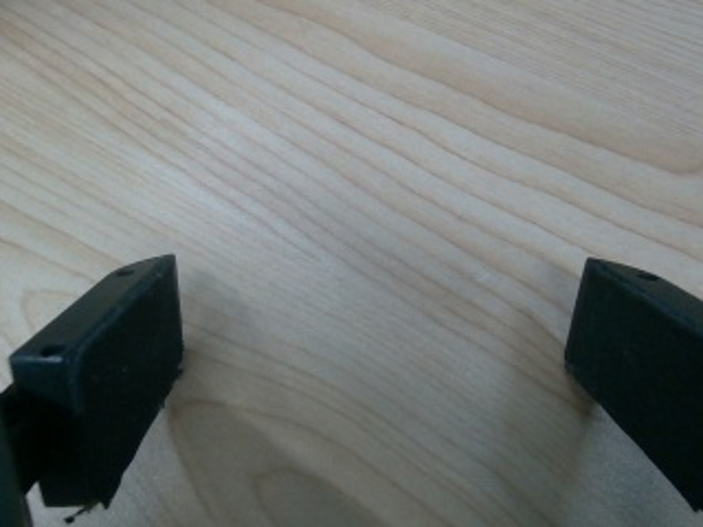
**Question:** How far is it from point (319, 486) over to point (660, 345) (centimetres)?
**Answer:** 6.3

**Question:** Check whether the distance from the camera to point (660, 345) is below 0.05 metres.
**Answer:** nope

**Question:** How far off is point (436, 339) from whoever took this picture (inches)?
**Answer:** 4.2

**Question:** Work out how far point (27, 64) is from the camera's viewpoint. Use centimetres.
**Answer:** 13.9

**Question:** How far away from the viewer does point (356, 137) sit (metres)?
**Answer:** 0.130

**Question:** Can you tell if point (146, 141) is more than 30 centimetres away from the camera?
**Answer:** nope

